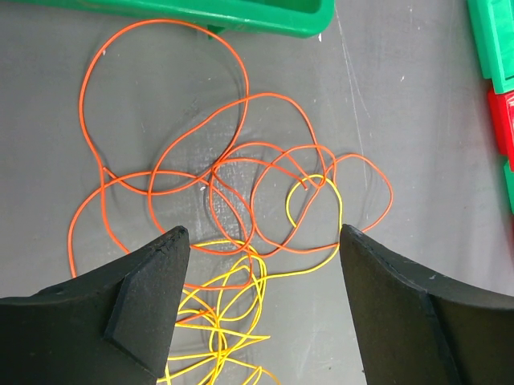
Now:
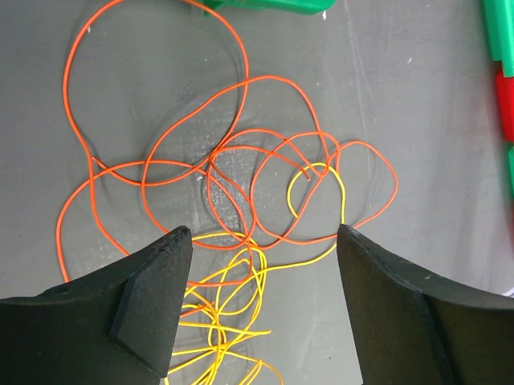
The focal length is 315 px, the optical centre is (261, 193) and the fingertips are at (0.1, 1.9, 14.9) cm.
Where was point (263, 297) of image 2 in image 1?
[263, 305]
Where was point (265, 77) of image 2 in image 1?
[264, 94]
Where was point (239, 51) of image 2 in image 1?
[240, 71]
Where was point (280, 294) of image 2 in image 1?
[280, 302]
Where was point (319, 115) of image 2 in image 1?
[316, 130]
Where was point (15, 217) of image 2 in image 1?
[32, 223]
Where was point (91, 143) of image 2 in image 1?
[103, 155]
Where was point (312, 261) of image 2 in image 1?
[311, 269]
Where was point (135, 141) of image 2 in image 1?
[143, 153]
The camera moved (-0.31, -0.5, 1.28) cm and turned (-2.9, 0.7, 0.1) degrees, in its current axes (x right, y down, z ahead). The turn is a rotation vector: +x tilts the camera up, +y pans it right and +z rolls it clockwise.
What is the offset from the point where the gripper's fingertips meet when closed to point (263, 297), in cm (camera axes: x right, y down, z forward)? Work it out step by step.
In image 1: (263, 305)
Lens distortion: small
Corrected for the turn = (263, 305) rotated by (2.9, -0.7, -0.1) degrees = (259, 287)
Parallax in y = 287 - 297 = -10 px
Pixels from centre = 287 - 193 = 94 px
Depth = (focal length * move down - pixels from centre * move ahead) / parallax = (315 * (-0.5) - 94 * 1.28) / (-10) = (-157.5 - 120.32) / (-10) = -277.82 / (-10) = 27.8 cm
Right of the camera = (x - centre x) * depth / focal length = (263 - 261) * 27.8 / 315 = 0.2 cm
Down from the camera = (y - centre y) * depth / focal length = (297 - 193) * 27.8 / 315 = 9.2 cm
Offset = (right, down, depth) - fingertips = (0.2, 9.2, 27.8) - (0.1, 1.9, 14.9) = (0.1, 7.3, 12.9) cm
Between the fingers? no
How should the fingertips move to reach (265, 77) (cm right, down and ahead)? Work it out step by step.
In image 1: (264, 94)
Lens distortion: small
Corrected for the turn = (264, 94) rotated by (2.9, -0.7, -0.1) degrees = (260, 76)
Parallax in x = 260 - 265 = -5 px, too small to triangulate
Depth: about 22.7 cm
Right of the camera = (x - centre x) * depth / focal length = (265 - 261) * 22.7 / 315 = 0.3 cm
Down from the camera = (y - centre y) * depth / focal length = (77 - 193) * 22.7 / 315 = -8.4 cm
Offset = (right, down, depth) - fingertips = (0.3, -8.4, 22.7) - (0.1, 1.9, 14.9) = (0.2, -10.3, 7.8) cm
Between the fingers? no
